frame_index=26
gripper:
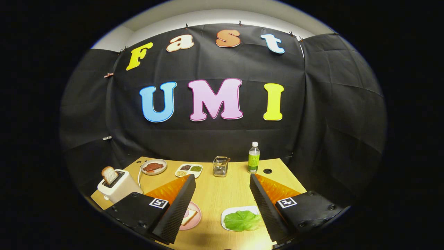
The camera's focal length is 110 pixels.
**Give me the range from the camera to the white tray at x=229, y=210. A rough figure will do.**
about 35 centimeters

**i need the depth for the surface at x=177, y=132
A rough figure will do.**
about 79 centimeters

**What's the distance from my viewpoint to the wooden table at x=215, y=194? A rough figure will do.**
about 46 centimeters

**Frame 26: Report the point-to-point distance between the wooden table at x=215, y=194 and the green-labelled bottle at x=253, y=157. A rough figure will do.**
about 30 centimeters

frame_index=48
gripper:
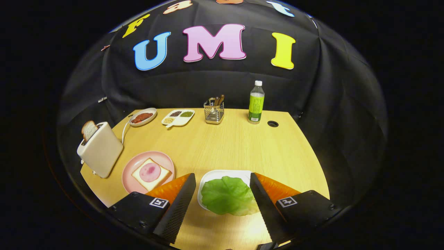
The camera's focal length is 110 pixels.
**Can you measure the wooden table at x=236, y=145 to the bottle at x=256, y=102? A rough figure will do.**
about 22 centimeters

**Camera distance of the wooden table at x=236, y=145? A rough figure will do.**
about 41 centimeters

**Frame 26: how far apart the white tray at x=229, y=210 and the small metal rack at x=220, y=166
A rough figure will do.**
about 30 centimeters

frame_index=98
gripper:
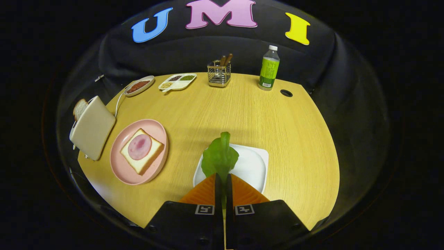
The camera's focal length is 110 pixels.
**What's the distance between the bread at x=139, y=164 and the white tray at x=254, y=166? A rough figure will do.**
about 25 centimeters

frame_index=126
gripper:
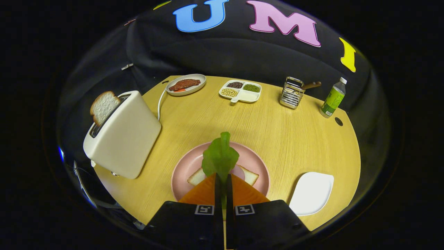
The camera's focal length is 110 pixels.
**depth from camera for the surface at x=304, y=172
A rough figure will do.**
about 22 centimeters

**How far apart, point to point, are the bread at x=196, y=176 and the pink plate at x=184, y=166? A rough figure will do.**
about 4 centimeters

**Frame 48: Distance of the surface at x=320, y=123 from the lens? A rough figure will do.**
about 64 centimeters

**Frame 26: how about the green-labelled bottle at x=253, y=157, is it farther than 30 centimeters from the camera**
yep

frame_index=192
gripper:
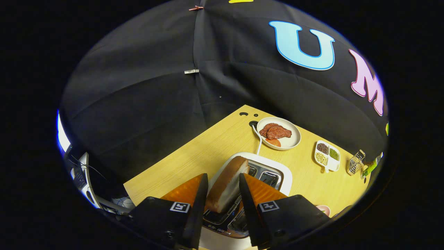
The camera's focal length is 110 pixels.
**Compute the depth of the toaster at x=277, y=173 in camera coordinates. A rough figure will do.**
about 16 centimeters

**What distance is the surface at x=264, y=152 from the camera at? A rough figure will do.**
about 39 centimeters

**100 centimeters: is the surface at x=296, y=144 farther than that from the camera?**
nope

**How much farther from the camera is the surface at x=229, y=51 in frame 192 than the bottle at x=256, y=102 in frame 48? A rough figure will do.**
8 centimeters

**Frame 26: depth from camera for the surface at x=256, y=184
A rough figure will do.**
about 11 centimeters

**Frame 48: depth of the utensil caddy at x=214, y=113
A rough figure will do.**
about 50 centimeters

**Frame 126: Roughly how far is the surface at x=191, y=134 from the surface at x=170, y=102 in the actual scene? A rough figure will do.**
about 24 centimeters

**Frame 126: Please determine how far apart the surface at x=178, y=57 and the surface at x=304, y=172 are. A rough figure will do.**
about 89 centimeters

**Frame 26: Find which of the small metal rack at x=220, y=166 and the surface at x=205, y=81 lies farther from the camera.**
the surface at x=205, y=81

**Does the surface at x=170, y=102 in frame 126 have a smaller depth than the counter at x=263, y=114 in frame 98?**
nope

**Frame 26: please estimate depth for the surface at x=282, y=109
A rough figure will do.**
about 80 centimeters

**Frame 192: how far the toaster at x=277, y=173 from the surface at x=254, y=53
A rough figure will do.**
about 64 centimeters

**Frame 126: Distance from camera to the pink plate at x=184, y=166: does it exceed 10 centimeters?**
yep

